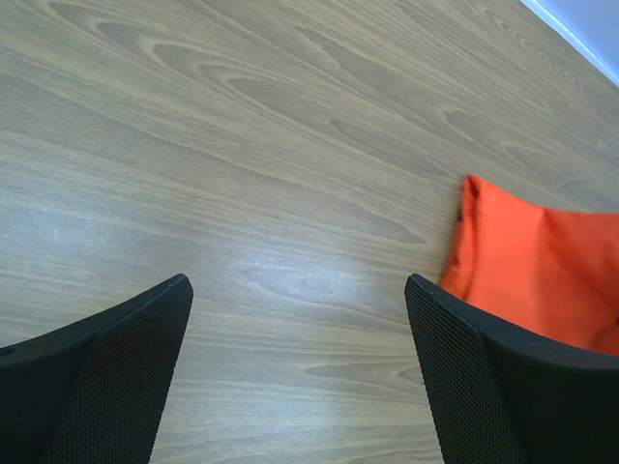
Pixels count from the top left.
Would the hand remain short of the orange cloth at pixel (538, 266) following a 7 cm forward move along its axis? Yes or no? Yes.
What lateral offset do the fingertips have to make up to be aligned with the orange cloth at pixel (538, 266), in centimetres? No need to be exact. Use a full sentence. The lateral offset of the orange cloth at pixel (538, 266) from the gripper fingertips is 27 cm to the right.
